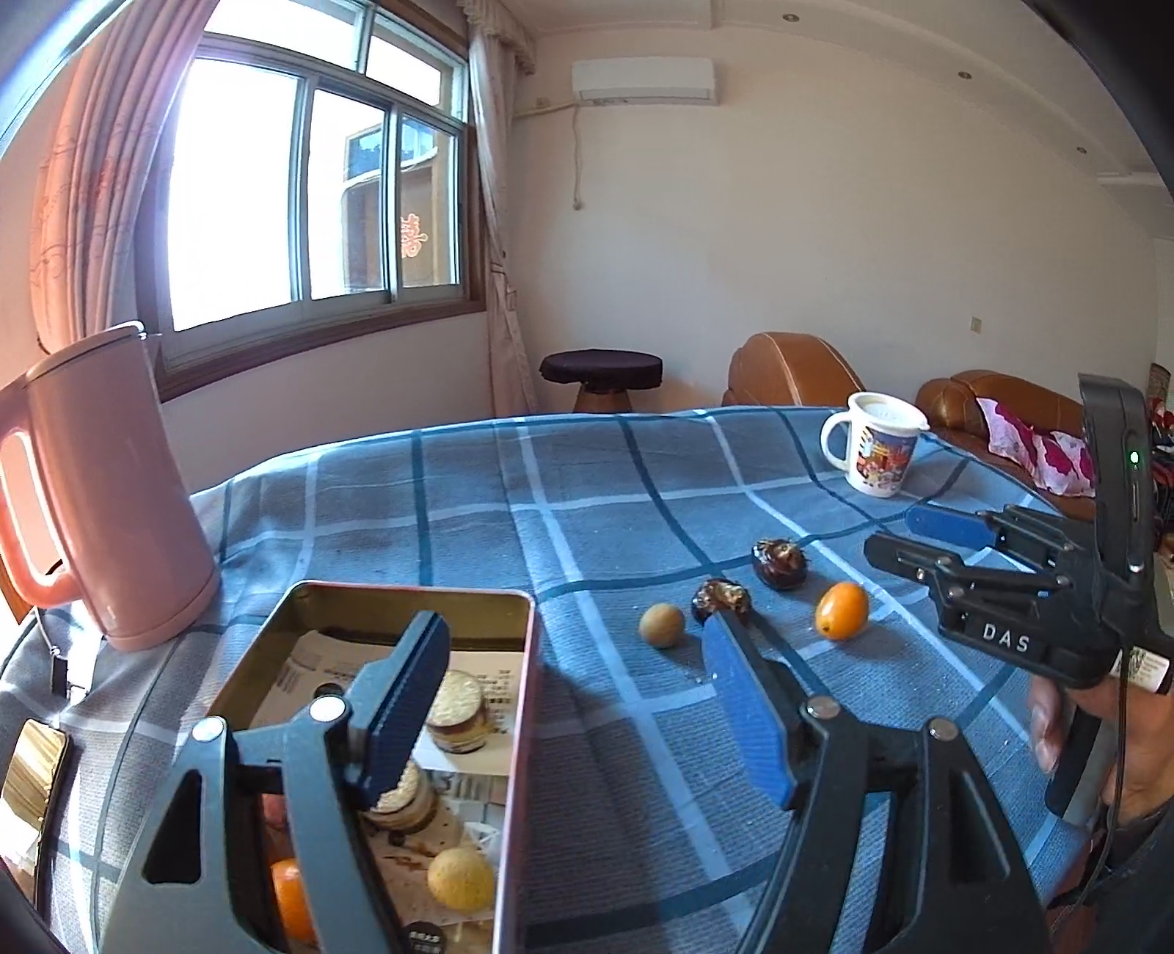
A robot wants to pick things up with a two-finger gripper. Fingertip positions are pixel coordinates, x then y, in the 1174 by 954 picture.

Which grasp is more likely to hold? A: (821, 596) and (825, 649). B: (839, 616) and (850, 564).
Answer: A

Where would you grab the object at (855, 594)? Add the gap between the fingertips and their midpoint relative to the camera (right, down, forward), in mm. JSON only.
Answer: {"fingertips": [[803, 608], [875, 639]], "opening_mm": 56, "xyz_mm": [172, 79, 247]}

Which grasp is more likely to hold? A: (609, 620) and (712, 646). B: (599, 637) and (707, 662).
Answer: A

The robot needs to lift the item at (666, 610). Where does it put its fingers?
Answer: [[630, 611], [697, 655]]

